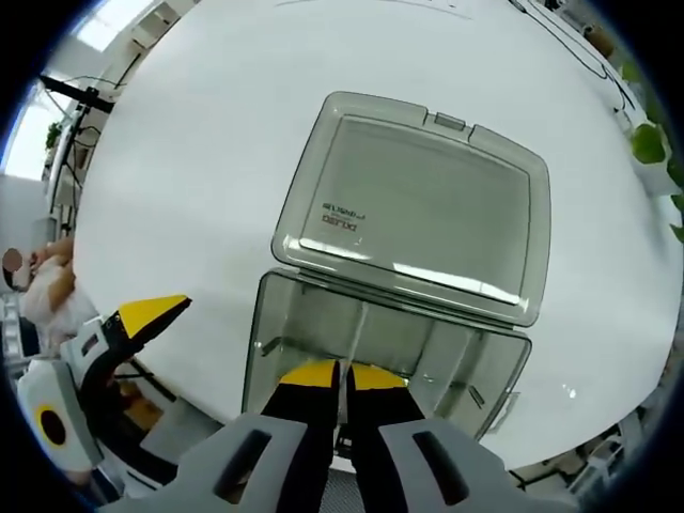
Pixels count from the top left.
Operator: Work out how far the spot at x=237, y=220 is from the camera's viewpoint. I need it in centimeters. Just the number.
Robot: 16.3
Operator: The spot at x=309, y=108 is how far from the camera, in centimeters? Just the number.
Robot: 15.3
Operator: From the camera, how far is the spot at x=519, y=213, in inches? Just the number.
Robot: 4.3
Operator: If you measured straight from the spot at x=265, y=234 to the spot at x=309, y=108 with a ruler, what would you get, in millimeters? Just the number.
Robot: 110
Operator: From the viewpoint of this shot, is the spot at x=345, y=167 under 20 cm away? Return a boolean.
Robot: true
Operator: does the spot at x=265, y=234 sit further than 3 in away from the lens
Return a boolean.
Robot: true
